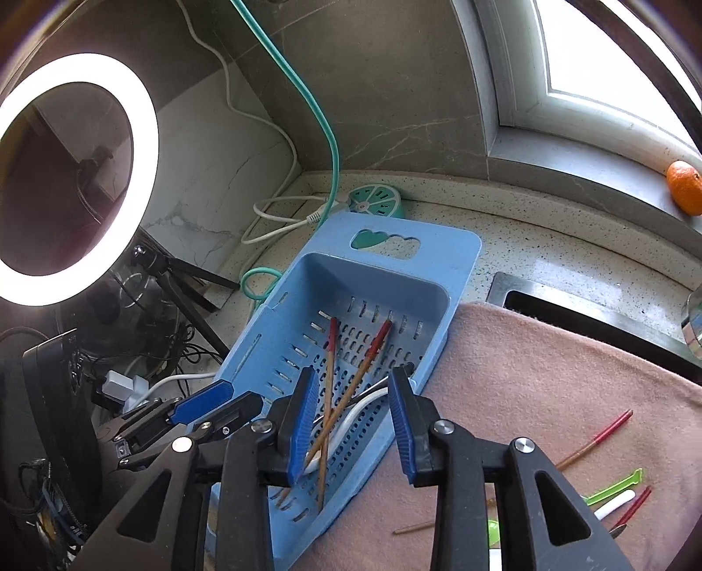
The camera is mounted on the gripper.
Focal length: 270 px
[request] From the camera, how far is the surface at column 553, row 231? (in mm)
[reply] about 277 mm
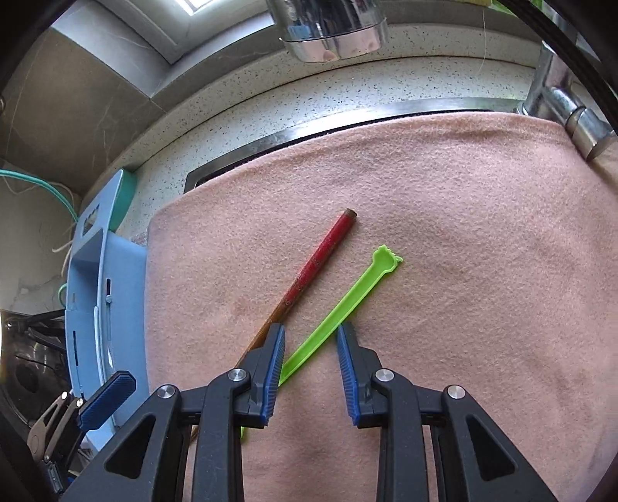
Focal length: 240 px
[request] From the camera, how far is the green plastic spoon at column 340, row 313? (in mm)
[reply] about 122 mm
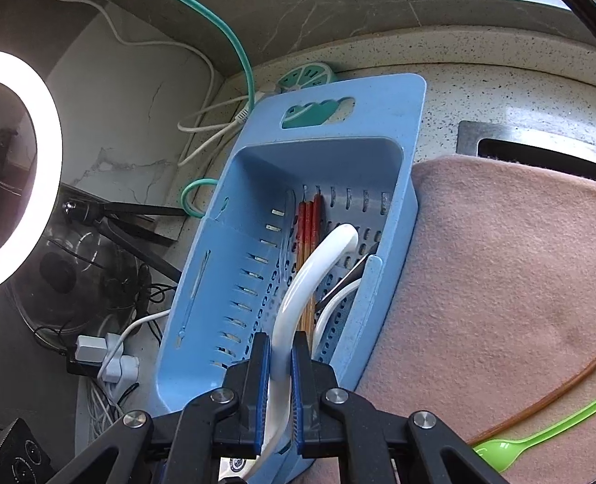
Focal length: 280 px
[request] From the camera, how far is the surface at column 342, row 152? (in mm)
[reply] about 204 mm
